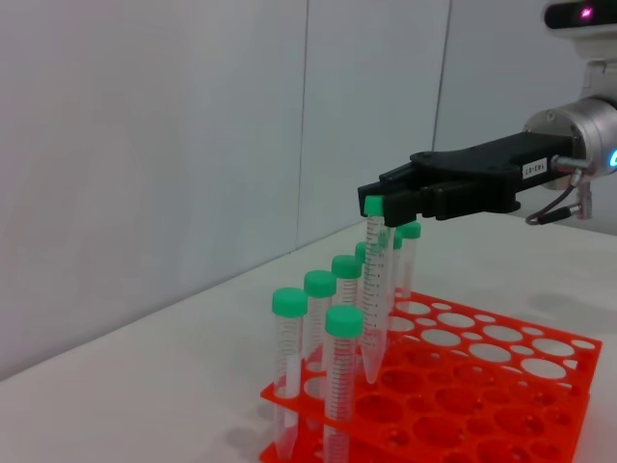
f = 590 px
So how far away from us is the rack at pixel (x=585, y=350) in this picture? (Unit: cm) about 43.0 cm
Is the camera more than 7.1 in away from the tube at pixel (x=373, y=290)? yes
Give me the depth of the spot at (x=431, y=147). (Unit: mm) about 993 mm
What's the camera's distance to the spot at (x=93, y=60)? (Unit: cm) about 45.8 cm
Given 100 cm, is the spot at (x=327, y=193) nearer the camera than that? yes
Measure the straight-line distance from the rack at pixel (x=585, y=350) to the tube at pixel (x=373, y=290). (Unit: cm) about 17.3 cm
